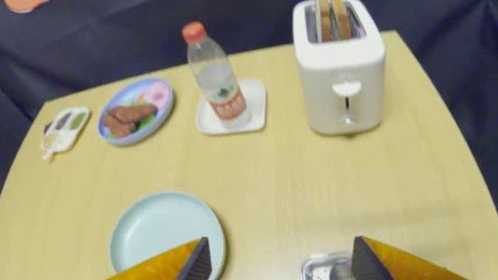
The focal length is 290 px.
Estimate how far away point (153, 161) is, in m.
0.51
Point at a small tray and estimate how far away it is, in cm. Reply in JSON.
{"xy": [64, 132], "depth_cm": 59.1}
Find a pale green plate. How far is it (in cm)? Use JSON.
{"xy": [155, 224], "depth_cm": 40.4}
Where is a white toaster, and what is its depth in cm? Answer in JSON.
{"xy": [338, 67], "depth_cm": 35.1}
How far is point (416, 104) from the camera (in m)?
0.48
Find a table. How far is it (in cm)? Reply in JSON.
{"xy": [275, 178], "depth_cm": 43.8}
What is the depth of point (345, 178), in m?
0.41
